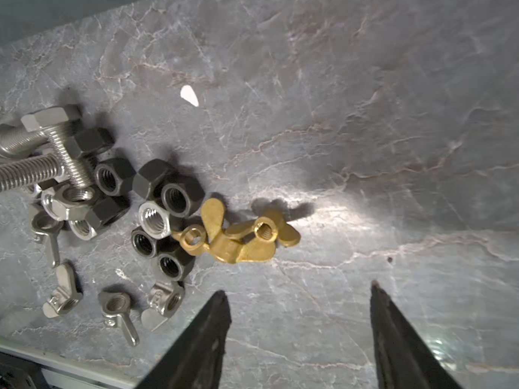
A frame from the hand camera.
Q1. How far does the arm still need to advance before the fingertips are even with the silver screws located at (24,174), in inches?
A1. about 3.0 in

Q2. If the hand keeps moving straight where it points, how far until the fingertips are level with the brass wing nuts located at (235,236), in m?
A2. about 0.045 m

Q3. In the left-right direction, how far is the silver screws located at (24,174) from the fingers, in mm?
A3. left: 166 mm

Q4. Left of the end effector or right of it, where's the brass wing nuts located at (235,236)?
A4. left

